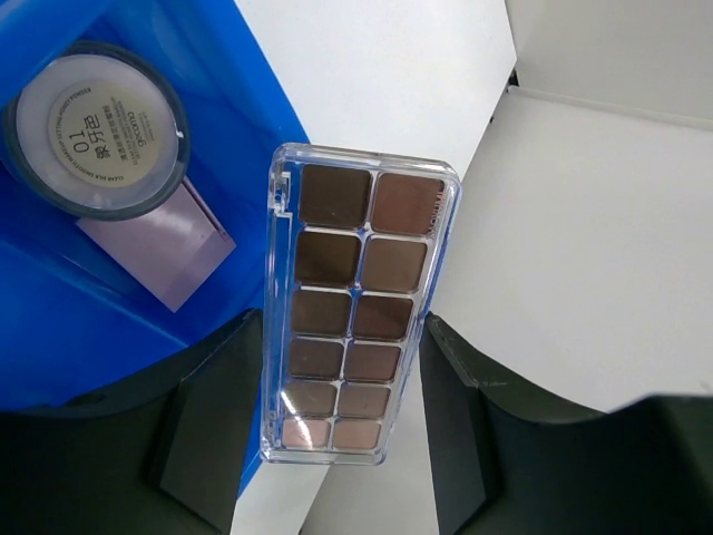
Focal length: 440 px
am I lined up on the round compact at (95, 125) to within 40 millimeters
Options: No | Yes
No
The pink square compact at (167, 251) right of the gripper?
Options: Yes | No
No
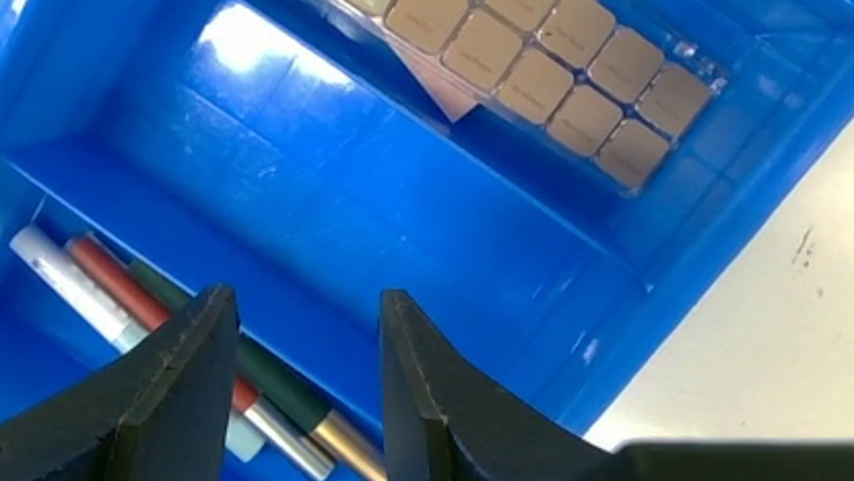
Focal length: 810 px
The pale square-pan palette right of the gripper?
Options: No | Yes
Yes
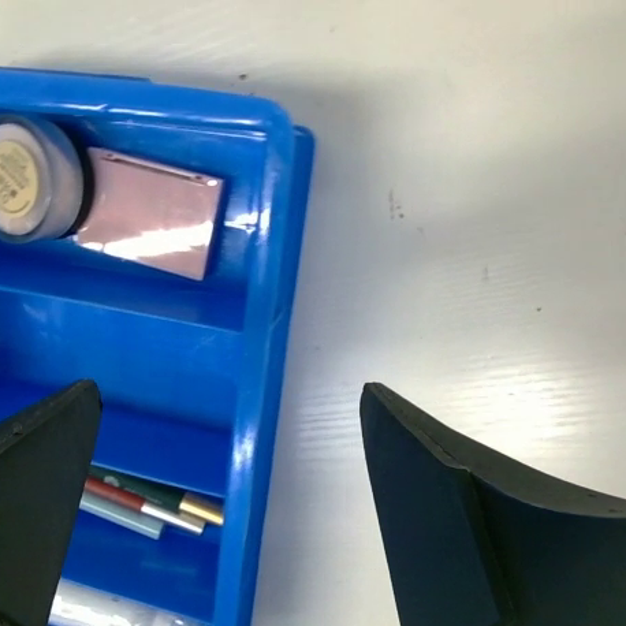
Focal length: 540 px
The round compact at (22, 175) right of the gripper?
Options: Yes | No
No
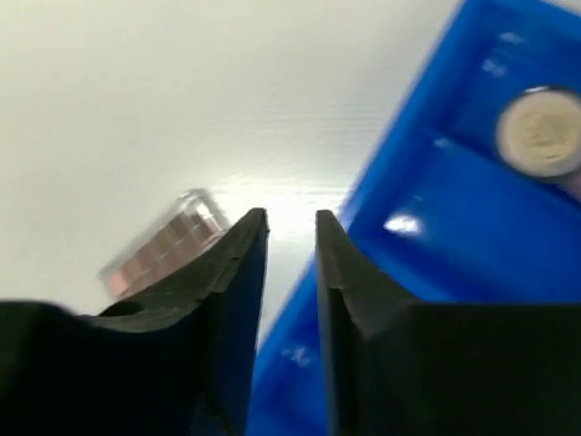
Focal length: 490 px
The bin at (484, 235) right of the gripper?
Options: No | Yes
Yes
